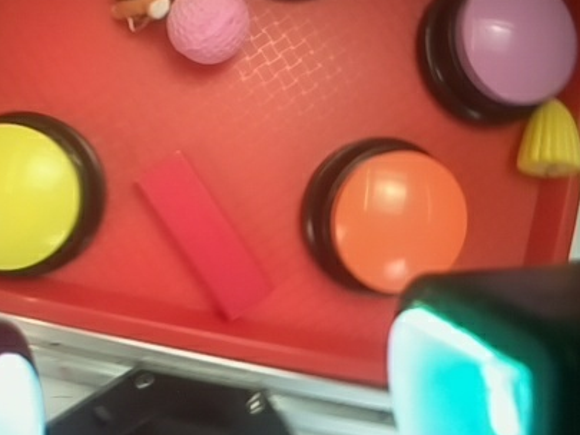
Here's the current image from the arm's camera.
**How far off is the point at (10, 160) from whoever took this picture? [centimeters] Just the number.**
20.1

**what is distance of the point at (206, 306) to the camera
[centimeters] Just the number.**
26.0

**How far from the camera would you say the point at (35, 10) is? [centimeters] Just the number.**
22.6

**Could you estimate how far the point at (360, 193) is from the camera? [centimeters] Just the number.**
24.1

